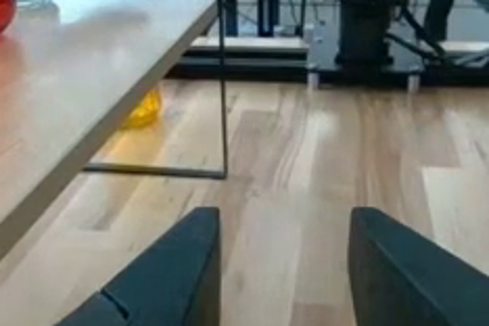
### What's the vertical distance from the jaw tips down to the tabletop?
Roughly 19.1 cm.

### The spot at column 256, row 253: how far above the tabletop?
Roughly 0.0 cm.

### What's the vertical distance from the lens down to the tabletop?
Roughly 25.1 cm.

